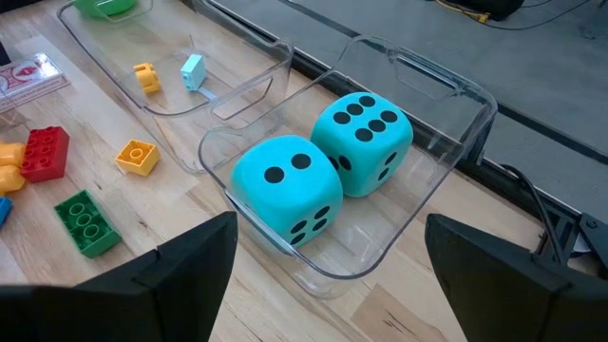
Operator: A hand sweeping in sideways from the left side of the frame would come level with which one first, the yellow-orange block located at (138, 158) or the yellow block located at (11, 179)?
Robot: the yellow block
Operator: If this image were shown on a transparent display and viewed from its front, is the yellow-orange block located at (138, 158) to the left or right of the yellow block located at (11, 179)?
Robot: right
